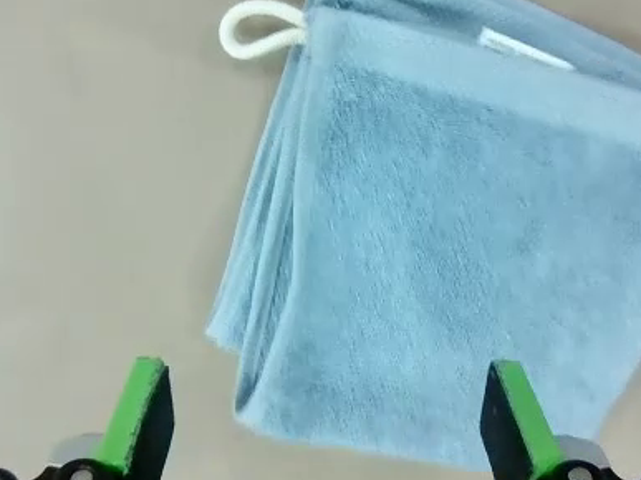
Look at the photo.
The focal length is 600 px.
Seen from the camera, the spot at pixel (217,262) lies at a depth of 251 mm.
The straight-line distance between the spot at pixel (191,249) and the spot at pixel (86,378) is 107 mm.
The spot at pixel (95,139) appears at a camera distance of 236 mm.
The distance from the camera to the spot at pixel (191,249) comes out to 250 mm.
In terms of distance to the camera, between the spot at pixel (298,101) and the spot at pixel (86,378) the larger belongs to the spot at pixel (86,378).
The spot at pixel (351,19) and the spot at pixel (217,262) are 116 mm apart.
